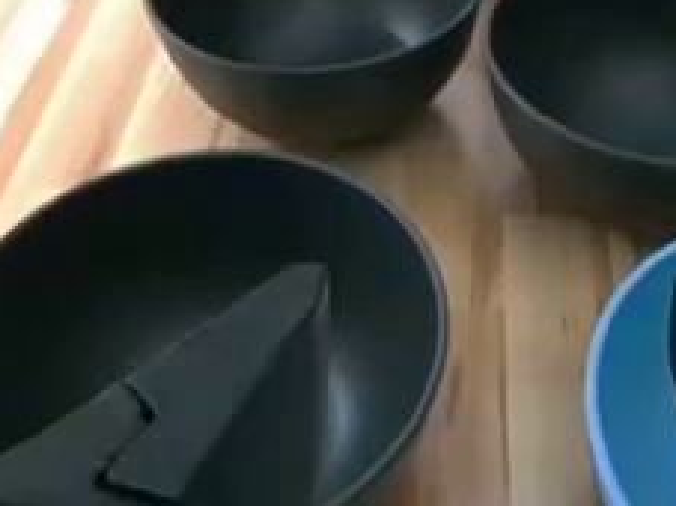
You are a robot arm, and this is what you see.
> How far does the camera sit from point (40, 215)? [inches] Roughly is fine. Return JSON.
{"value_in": 13}
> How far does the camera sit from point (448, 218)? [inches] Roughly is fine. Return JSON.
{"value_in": 16}
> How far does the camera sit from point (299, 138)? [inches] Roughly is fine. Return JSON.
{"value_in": 17}
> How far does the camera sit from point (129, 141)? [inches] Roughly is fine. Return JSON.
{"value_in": 18}
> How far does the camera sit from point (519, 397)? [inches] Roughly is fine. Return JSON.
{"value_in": 14}
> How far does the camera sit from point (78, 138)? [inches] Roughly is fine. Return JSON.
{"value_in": 19}
